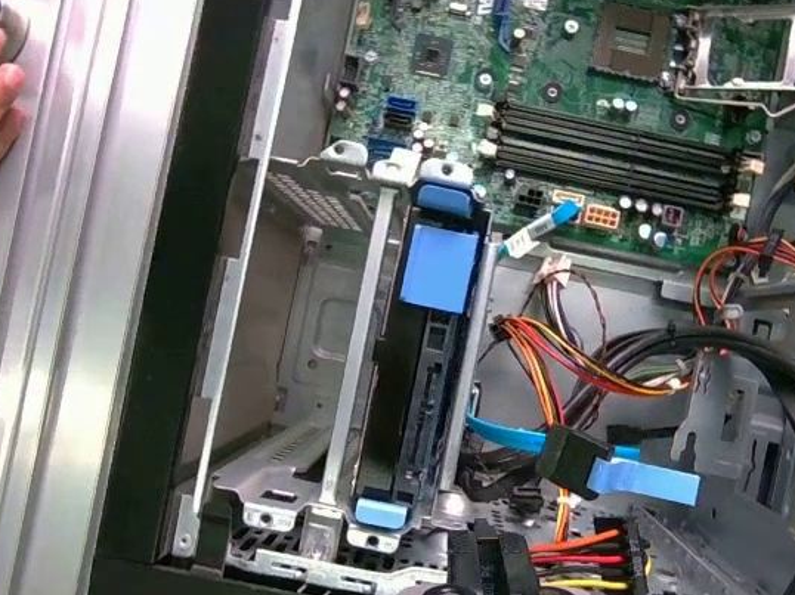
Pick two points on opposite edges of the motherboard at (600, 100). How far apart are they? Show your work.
Actual span ≈ 24.3 cm
Edges: (342, 66), (767, 122)
Span in the image = √((767 - 342)² + (122 - 66)²) = 429 px
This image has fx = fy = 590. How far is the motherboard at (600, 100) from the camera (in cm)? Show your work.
Distance from the camera = focal length × actual span / span in the image = 590 × 24.3 / 429 = 33.4 cm
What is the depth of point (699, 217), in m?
0.332
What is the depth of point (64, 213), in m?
0.348
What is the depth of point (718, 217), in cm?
33.2
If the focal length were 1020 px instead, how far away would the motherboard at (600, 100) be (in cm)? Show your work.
Distance from the camera = focal length × actual span / span in the image = 1020 × 24.3 / 429 = 57.8 cm
